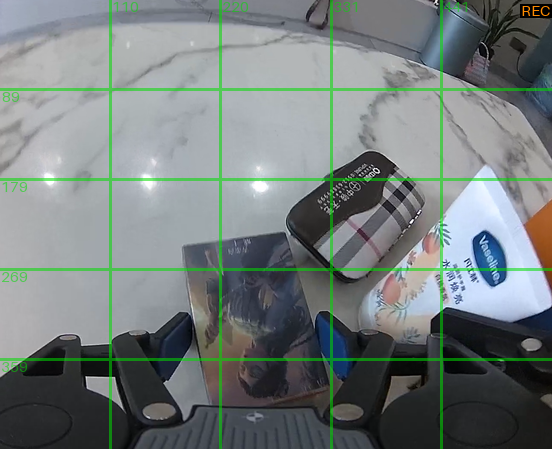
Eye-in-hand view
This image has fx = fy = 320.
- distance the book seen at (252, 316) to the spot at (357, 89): 27.6 cm
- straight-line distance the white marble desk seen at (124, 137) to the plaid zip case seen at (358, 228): 18.4 cm
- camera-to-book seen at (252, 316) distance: 13.9 cm
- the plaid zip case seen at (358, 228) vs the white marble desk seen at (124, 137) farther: the white marble desk
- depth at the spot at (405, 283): 14.0 cm
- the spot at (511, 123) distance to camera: 39.7 cm
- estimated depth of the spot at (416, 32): 135.6 cm
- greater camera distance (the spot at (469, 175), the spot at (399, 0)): the spot at (399, 0)
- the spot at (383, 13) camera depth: 128.6 cm
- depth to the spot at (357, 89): 31.6 cm
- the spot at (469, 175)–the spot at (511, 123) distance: 25.1 cm
